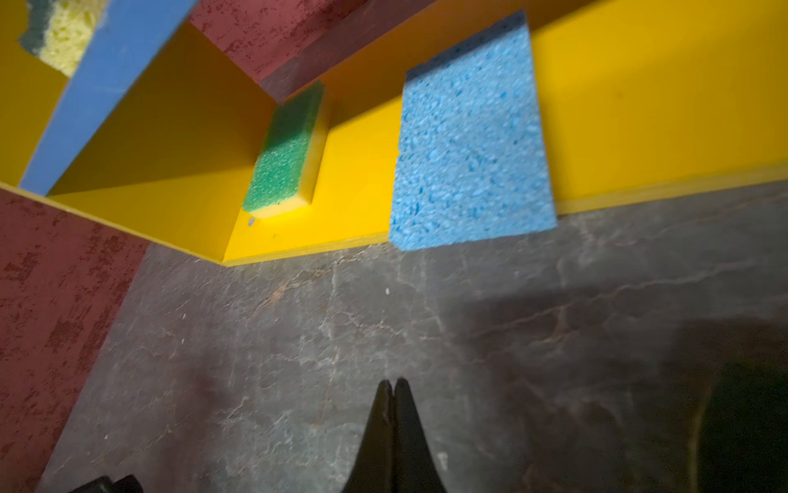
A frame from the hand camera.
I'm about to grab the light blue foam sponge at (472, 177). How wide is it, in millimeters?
approximately 75 mm

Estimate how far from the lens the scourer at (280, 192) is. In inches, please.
approximately 8.5 in

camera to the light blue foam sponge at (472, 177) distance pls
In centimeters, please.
approximately 13.1 cm

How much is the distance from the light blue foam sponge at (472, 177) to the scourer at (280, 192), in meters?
approximately 0.151 m

